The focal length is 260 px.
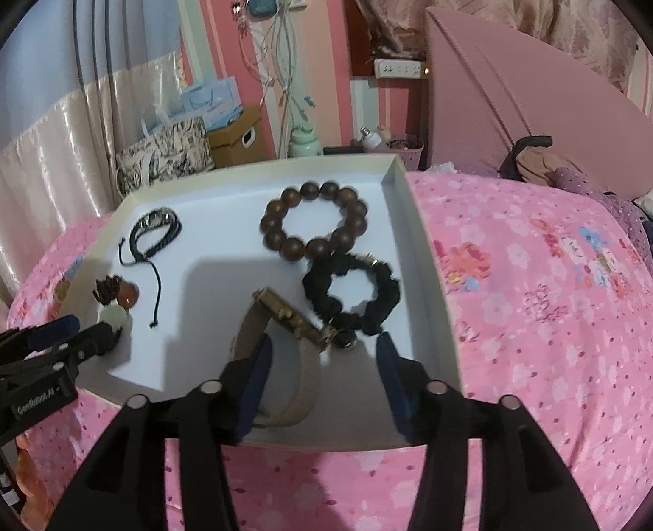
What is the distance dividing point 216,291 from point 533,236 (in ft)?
0.926

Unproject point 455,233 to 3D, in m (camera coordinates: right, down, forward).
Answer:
(0.110, -0.028, 0.205)

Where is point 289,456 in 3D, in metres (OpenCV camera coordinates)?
(-0.020, 0.106, 0.116)

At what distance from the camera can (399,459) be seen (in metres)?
0.109

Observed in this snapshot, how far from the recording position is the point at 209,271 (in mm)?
205

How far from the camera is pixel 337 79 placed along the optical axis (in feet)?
2.225

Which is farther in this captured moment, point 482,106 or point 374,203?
point 482,106

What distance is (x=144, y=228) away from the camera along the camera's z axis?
0.808 ft

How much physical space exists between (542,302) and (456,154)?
697 mm

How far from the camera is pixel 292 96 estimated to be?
71.7 cm

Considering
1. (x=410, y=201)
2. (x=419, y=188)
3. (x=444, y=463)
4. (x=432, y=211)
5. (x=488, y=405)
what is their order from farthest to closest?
(x=419, y=188) > (x=432, y=211) > (x=410, y=201) > (x=488, y=405) > (x=444, y=463)

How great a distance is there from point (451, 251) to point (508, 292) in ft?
0.189

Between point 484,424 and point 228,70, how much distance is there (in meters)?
0.983

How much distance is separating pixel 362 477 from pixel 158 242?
10.37 inches

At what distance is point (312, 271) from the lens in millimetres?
176

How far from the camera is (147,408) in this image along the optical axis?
5.8cm

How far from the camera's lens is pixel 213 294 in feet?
0.620

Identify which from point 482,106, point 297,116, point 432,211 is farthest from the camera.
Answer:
point 297,116

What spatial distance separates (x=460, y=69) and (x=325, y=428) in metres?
0.845

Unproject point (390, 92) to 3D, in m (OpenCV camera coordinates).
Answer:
(0.211, -0.565, 0.702)

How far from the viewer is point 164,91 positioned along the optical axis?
645 mm

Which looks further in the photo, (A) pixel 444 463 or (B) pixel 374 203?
(B) pixel 374 203
